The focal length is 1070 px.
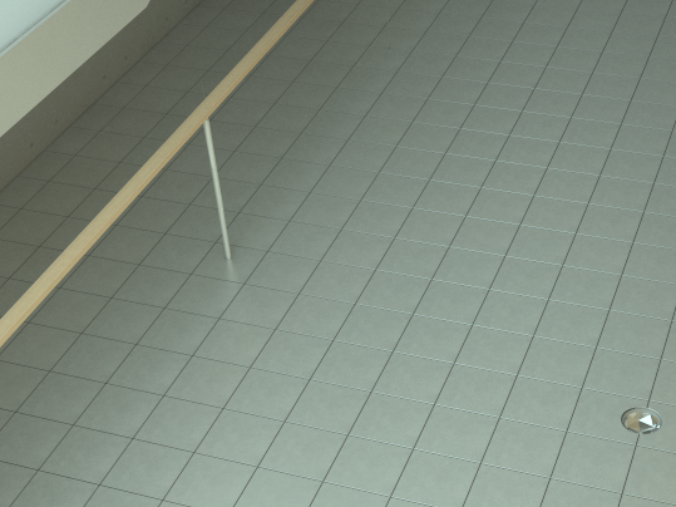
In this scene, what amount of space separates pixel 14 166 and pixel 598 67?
3936 millimetres

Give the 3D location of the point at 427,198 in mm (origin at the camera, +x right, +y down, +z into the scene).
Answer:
(528, -301, 6660)

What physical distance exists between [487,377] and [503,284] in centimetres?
78

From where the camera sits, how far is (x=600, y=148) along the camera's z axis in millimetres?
7018

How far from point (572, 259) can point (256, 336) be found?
180 cm

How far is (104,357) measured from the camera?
559 centimetres

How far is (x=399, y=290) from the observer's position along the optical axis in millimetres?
5914

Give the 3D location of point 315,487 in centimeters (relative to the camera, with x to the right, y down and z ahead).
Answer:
(-11, 101, 471)

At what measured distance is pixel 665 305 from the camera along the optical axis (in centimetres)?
566

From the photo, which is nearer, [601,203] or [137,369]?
[137,369]

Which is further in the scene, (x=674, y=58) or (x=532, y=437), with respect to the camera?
(x=674, y=58)

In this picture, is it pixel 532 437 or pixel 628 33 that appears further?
pixel 628 33

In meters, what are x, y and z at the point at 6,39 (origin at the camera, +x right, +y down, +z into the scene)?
(-1.25, -0.76, 4.50)

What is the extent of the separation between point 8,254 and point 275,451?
2359 mm

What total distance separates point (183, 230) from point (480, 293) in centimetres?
182

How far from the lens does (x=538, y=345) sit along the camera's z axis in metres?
5.45

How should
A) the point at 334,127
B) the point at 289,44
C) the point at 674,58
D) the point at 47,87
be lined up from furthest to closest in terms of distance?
the point at 289,44 → the point at 674,58 → the point at 334,127 → the point at 47,87

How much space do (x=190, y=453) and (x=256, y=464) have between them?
33cm

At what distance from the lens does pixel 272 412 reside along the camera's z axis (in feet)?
16.9

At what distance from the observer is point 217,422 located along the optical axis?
202 inches

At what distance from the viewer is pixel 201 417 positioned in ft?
16.9

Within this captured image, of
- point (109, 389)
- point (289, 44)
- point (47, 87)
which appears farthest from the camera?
point (289, 44)

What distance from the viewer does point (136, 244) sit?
6.45 meters
